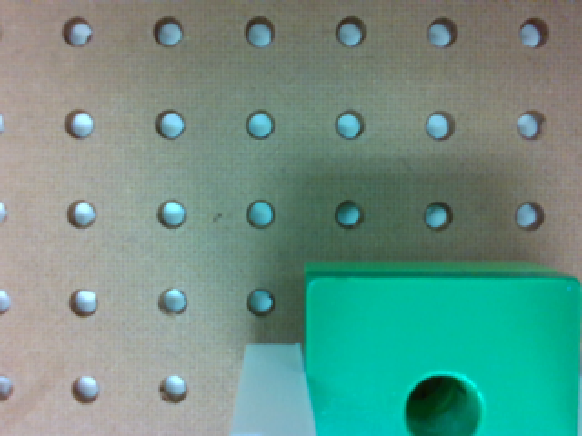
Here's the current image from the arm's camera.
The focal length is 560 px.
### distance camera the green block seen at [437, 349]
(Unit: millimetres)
121 millimetres from the camera.

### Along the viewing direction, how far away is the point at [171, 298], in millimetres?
The camera is 161 millimetres from the point at [171, 298].

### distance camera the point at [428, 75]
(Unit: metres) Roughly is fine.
It's roughly 0.16 metres from the lens.

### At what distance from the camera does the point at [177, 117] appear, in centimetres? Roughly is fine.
The camera is 16 centimetres from the point at [177, 117].

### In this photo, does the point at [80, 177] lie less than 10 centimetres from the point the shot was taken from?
No.

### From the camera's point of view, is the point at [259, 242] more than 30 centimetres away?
No.

